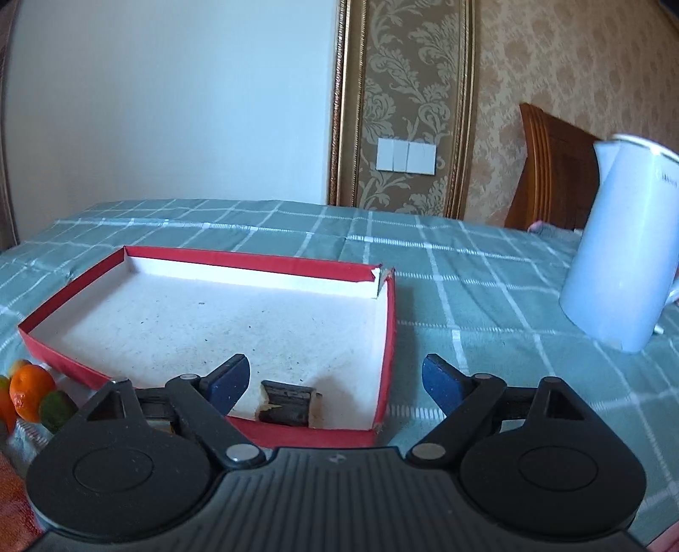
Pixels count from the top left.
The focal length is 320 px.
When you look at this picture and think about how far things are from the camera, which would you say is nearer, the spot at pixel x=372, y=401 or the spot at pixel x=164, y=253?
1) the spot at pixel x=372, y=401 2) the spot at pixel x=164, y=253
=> 1) the spot at pixel x=372, y=401
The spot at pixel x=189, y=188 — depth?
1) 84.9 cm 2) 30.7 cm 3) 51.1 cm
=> 1) 84.9 cm
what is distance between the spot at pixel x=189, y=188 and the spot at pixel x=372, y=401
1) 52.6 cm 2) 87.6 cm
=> 2) 87.6 cm
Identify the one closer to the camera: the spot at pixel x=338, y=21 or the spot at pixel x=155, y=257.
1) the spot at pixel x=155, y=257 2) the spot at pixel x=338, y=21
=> 1) the spot at pixel x=155, y=257
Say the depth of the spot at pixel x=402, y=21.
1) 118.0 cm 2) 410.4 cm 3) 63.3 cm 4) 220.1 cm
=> 3) 63.3 cm
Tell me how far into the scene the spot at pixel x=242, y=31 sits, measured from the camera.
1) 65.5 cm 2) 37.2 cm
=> 1) 65.5 cm
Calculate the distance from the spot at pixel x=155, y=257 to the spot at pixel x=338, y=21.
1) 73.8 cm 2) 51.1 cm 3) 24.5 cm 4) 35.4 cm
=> 1) 73.8 cm
